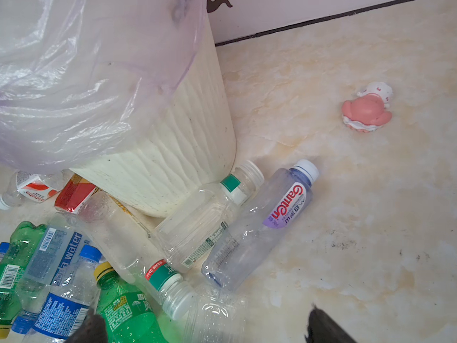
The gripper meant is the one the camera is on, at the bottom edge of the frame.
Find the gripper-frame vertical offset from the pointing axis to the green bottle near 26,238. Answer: 16.0 cm down
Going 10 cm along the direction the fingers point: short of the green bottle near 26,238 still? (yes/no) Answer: yes
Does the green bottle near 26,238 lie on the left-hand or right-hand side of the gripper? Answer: left
